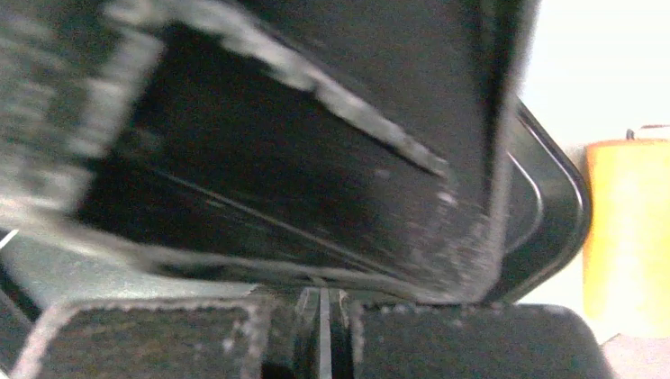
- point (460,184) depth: 6.4 cm
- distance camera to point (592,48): 20.8 cm
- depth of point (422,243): 6.8 cm
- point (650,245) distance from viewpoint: 18.4 cm
